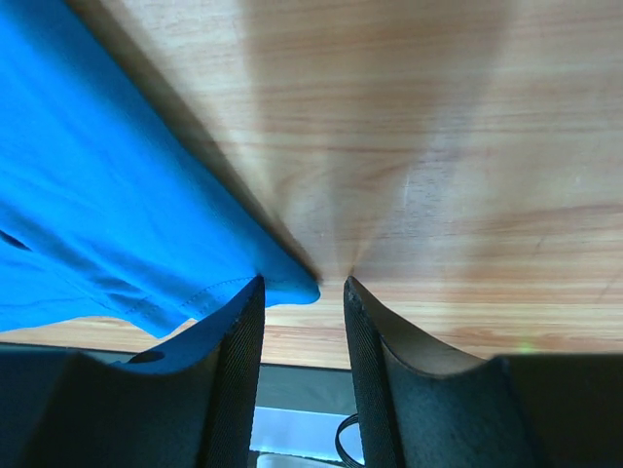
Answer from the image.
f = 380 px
camera range to pixel (170, 273) (mm): 151
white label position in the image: not in this picture
shirt position in the image: (108, 195)
